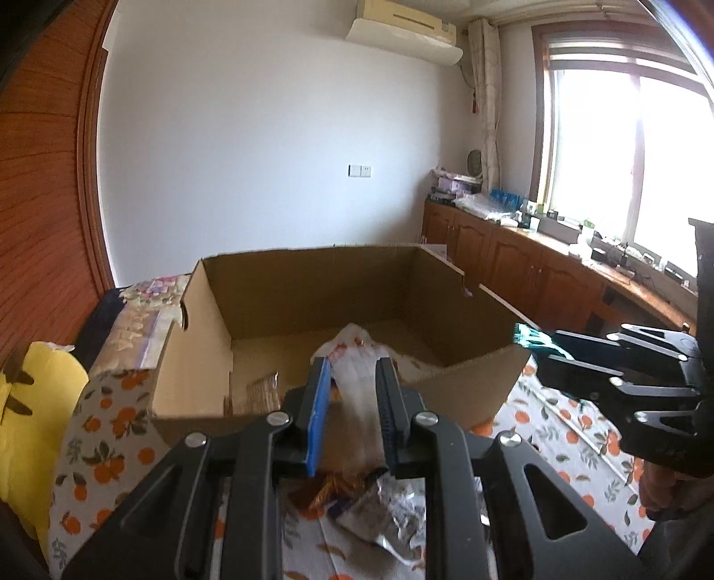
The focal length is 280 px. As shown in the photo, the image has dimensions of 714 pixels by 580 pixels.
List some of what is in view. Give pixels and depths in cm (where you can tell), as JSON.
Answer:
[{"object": "open cardboard box", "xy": [473, 384], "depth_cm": 18.8}, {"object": "blue packet", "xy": [529, 339], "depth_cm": 12.9}, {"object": "yellow plush toy", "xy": [31, 402]}, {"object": "clear-white snack wrapper", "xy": [357, 379]}]

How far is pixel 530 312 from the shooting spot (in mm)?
1331

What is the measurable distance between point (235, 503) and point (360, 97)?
2.124 meters

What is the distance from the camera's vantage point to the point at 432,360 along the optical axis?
0.356 metres

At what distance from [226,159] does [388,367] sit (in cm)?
188.6

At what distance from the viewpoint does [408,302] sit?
1.396 ft

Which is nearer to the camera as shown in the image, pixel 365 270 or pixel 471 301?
pixel 471 301

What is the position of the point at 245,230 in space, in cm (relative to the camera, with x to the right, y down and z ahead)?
(-76.8, -45.8, 178.5)

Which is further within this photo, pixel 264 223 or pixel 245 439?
pixel 264 223

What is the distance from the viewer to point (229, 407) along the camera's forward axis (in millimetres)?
245

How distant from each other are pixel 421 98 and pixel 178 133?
5.907ft

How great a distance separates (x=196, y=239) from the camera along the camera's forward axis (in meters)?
1.676

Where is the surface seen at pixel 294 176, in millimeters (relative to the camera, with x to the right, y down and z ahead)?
(-414, -818, 1730)

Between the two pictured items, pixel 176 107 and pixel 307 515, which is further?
pixel 176 107

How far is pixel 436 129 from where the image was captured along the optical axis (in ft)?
6.127

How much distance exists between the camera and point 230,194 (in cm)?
162.7

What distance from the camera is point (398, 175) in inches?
77.68

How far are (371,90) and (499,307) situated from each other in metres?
2.002
